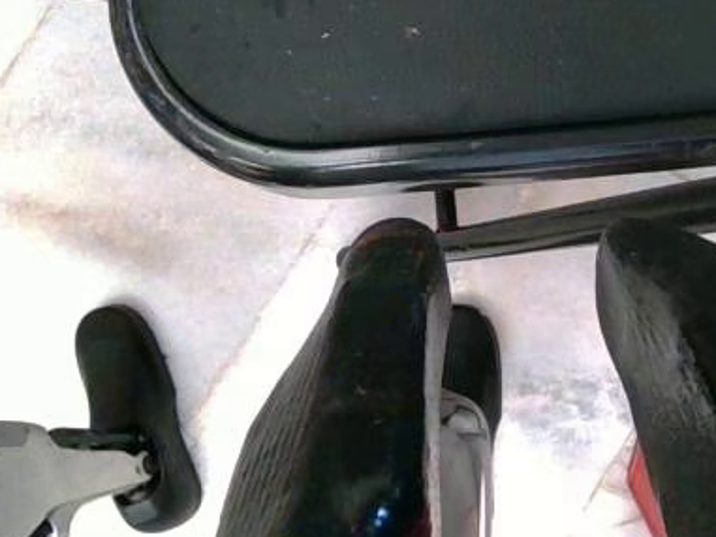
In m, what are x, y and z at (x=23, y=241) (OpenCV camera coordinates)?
(-0.290, -0.025, 0.694)

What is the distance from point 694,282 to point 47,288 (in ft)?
2.26

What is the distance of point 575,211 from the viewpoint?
36.5cm

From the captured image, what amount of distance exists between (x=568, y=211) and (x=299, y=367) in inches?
12.57

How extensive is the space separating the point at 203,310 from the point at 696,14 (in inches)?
20.68

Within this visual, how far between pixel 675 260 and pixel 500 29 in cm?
15.7

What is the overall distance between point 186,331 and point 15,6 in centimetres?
32.7

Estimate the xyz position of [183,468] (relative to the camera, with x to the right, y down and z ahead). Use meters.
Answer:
(-0.144, 0.166, 0.670)

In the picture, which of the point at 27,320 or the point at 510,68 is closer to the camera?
the point at 510,68

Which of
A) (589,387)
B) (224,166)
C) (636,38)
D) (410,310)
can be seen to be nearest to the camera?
(410,310)

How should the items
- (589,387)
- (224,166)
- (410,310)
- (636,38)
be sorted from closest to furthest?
(410,310), (636,38), (224,166), (589,387)

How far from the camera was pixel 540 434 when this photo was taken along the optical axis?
63.9 centimetres

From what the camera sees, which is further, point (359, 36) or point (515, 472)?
point (515, 472)

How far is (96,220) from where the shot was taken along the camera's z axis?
2.233ft

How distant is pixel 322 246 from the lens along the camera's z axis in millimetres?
647

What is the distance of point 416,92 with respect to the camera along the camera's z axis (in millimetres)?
226

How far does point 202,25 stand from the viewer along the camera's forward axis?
9.26 inches

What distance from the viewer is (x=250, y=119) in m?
0.24

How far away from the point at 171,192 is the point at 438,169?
1.563ft

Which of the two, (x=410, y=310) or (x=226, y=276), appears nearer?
(x=410, y=310)

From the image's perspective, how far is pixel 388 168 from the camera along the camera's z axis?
0.23 m

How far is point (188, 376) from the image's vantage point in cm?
67.6

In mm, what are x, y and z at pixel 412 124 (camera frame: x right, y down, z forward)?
(17, -44, 227)
